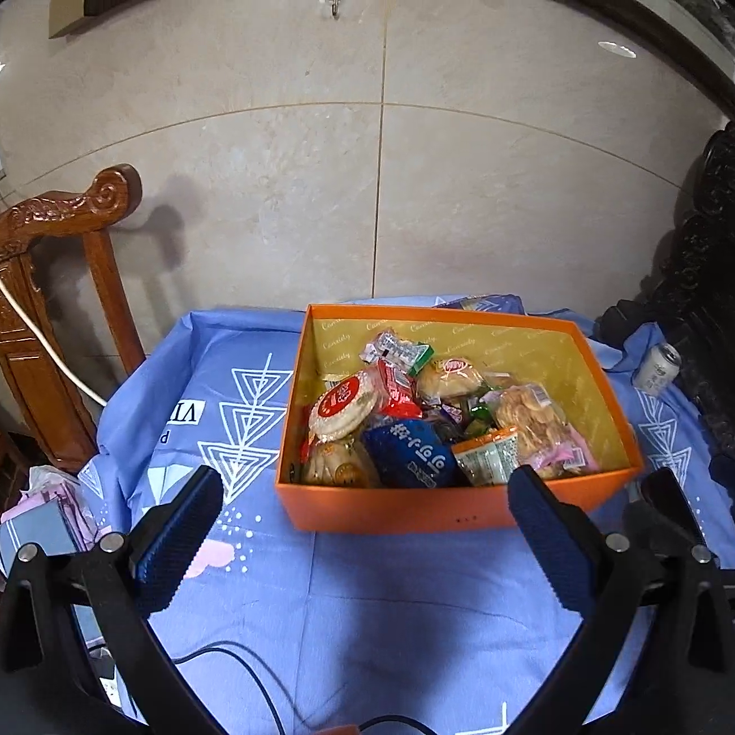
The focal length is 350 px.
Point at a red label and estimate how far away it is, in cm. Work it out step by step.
Pixel: (342, 394)
Edge pixels: (319, 415), (358, 378)
Size in the image = √((358 − 319)² + (415 − 378)²) = 54 px
Physical size ≈ 5.1 cm
Distance = focal length × physical size ÷ size in the image = 350 × 5.1 ÷ 54 = 33.1 cm
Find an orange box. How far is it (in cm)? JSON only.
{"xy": [550, 353], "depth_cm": 42.5}
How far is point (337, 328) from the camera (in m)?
0.403
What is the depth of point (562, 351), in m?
0.411
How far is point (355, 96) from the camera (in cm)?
30.4
